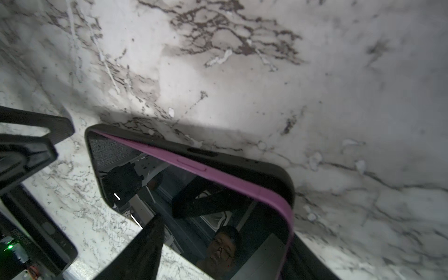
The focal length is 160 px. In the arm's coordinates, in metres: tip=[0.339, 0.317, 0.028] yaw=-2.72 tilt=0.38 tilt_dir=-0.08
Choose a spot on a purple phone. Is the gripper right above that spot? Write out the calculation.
Purple phone: at (227, 219)
Where the gripper would land: (215, 224)
Gap right in the picture ≈ 0.008 m
Gap up in the picture ≈ 0.007 m
Picture right, in the arm's axes = (cos(yaw), sin(yaw)) = (cos(-2.72), sin(-2.72)) = (-0.912, -0.409)
Picture up, in the arm's axes = (-sin(yaw), cos(yaw)) = (0.409, -0.912)
Move = gap right × picture right + gap up × picture up = 0.008 × (-0.912, -0.409) + 0.007 × (0.409, -0.912) = (-0.004, -0.010) m
New position = tip + move = (0.339, 0.317) + (-0.004, -0.010) = (0.335, 0.307) m
Length of the move = √((-0.004)² + (-0.010)²) = 0.011 m
Lined up (within 0.02 m)? 0.011 < 0.02, so yes
